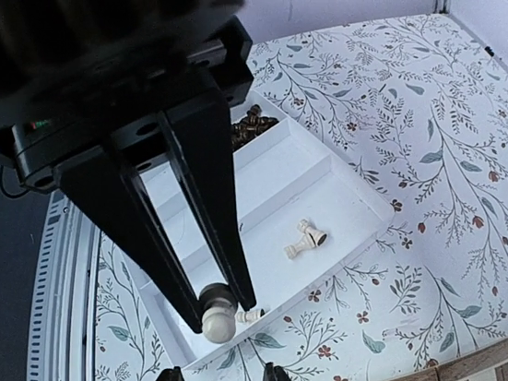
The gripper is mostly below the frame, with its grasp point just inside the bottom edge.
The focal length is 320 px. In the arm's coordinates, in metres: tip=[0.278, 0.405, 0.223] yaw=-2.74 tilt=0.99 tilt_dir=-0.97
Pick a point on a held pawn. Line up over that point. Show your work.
Held pawn: pixel (218, 322)
Where the gripper would land: (286, 378)
Gap right in the image: about -0.001 m
Gap up in the image: about 0.020 m
Image right, in the arm's axes = (cos(yaw), sin(yaw)) = (cos(-2.74), sin(-2.74)) = (-0.920, -0.391)
Image up, in the arm's axes = (-sin(yaw), cos(yaw)) = (0.391, -0.920)
Move = gap right * image right + gap up * image up = -0.001 * (-0.920, -0.391) + 0.020 * (0.391, -0.920) = (0.009, -0.018) m
Goal = tip + move = (0.278, 0.405) + (0.009, -0.018) = (0.287, 0.387) m
Length of the move = sqrt(0.009^2 + (-0.018)^2) = 0.02012 m
Lined up already (within 0.02 m)? 0.02012 >= 0.02, so no
